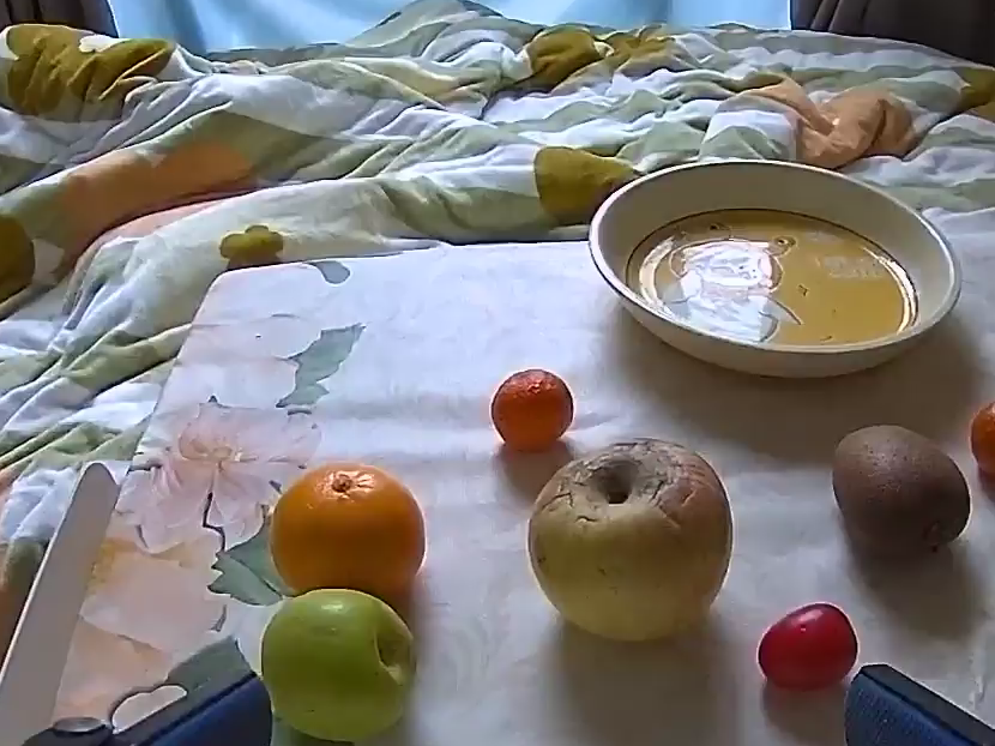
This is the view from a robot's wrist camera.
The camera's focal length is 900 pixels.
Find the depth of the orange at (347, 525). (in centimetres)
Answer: 31.2 centimetres or so.
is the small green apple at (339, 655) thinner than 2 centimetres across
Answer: nope
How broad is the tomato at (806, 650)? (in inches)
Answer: About 1.3 inches, judging by the image.
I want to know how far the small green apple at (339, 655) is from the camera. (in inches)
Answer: 10.7 inches or so.
